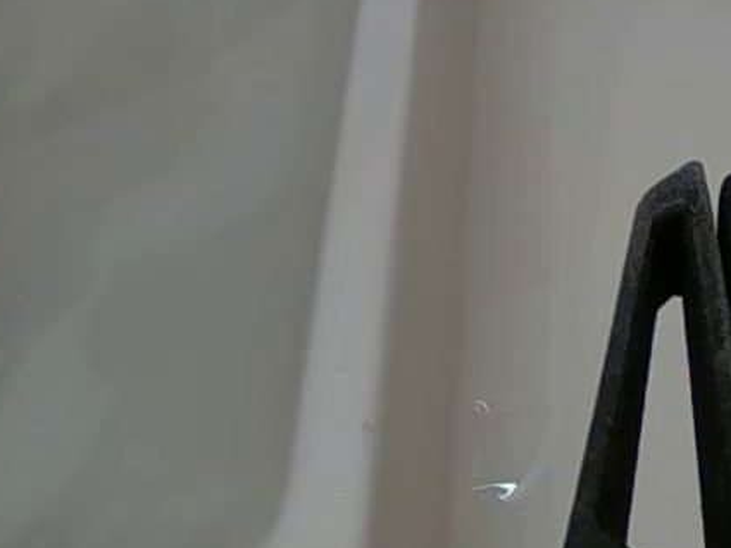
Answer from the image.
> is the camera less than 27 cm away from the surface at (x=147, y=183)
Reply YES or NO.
NO.
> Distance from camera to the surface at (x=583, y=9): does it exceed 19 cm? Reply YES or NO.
YES.
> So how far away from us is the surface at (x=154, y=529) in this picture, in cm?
31.3
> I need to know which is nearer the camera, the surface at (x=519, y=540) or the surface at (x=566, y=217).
surface at (x=519, y=540)
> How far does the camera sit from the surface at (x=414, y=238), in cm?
25.4
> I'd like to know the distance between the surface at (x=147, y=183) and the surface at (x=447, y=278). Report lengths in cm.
14.0
